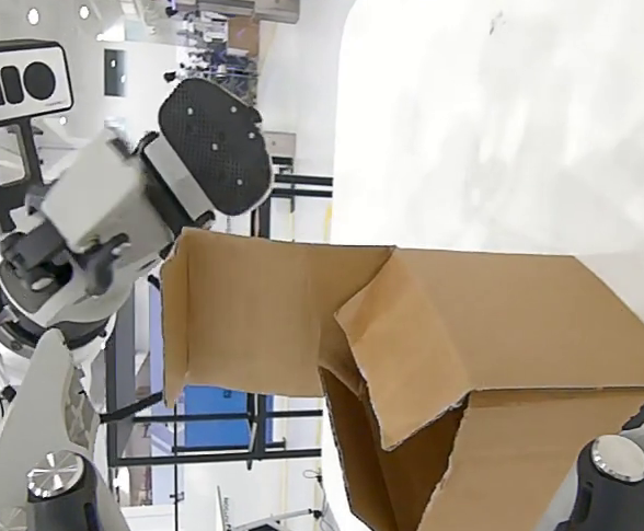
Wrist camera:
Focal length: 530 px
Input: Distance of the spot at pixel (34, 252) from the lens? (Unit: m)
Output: 0.226 m
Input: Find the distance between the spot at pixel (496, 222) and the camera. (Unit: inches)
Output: 11.3 in
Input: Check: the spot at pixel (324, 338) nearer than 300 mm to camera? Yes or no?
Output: yes
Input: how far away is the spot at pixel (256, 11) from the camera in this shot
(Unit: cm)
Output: 452.9 cm
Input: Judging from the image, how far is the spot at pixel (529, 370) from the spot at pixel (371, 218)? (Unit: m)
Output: 0.392 m
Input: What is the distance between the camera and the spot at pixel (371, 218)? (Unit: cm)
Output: 52.6 cm
